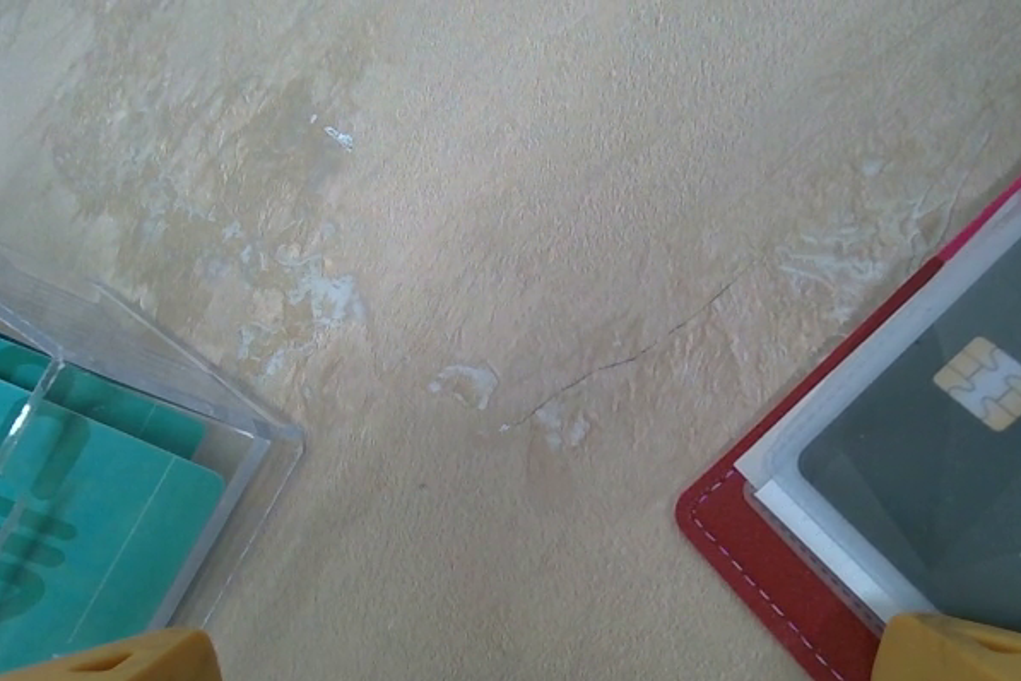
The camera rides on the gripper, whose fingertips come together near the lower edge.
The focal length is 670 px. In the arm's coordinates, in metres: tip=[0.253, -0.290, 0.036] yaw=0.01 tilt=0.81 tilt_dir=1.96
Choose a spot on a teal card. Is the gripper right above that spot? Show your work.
Teal card: at (105, 512)
Spot straight below the gripper: (589, 642)
Gap right in the image ≈ -0.093 m
Gap up in the image ≈ 0.023 m
Image right, in the arm's axes = (cos(yaw), sin(yaw)) = (cos(0.01), sin(0.01)) = (1.000, 0.010)
Image up, in the arm's axes = (-sin(yaw), cos(yaw)) = (-0.010, 1.000)
Move = gap right × image right + gap up × image up = -0.093 × (1.000, 0.010) + 0.023 × (-0.010, 1.000) = (-0.093, 0.022) m
New position = tip + move = (0.253, -0.290) + (-0.093, 0.022) = (0.160, -0.268) m
Length of the move = √((-0.093)² + 0.022²) = 0.096 m
Lined up (within 0.02 m)? 0.096 ≥ 0.02, so no
